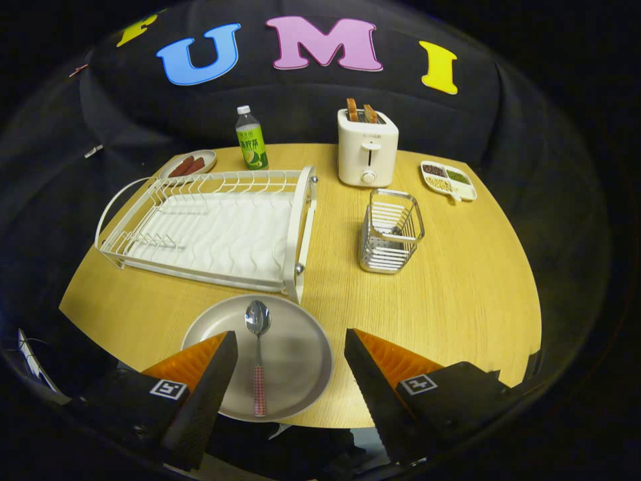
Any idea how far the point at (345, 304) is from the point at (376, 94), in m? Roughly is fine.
Somewhere around 0.74 m.
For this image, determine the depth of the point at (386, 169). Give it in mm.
Around 429 mm.
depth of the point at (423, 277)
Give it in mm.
I'd say 311 mm.
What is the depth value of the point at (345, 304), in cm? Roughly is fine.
It's about 28 cm away.
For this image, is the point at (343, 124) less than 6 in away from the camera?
no
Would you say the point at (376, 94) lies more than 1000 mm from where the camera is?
no
